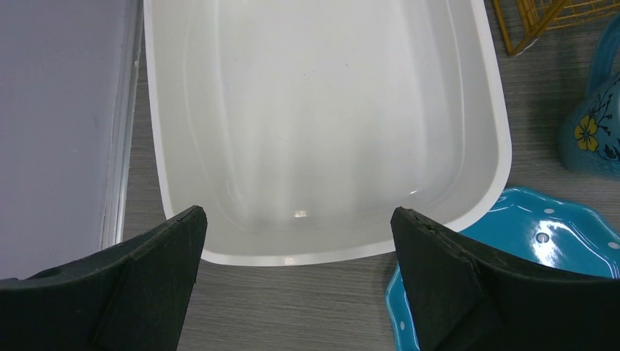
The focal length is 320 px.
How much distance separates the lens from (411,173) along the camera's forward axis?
0.297 meters

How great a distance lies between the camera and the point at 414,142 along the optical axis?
0.299 m

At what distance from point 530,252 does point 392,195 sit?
0.399 ft

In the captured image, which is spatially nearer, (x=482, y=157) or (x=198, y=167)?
(x=482, y=157)

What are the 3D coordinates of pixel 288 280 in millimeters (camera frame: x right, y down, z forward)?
(-22, 105, 318)

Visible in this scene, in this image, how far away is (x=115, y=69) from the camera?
449mm

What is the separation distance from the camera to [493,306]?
73mm

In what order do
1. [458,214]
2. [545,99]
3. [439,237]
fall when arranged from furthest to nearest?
[545,99] → [458,214] → [439,237]

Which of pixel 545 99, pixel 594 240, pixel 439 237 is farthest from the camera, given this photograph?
pixel 545 99

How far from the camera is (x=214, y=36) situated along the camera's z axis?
0.360 meters

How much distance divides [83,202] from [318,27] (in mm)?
367

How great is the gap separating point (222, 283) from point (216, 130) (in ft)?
0.536

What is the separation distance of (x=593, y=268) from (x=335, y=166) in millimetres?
227

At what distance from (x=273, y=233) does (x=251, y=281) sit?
5.9 cm

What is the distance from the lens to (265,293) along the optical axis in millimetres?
322

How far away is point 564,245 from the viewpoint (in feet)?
0.839

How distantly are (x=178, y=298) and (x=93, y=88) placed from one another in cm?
42.2

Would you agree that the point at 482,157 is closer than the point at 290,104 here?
Yes

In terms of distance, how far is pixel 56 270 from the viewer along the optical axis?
0.076m

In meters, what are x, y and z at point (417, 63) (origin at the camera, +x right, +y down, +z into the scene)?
(0.104, -0.109, 0.304)

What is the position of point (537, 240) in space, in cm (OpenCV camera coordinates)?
(19.1, 5.3, 26.1)

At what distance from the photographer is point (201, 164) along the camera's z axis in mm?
313

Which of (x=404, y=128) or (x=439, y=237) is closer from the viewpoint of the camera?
(x=439, y=237)
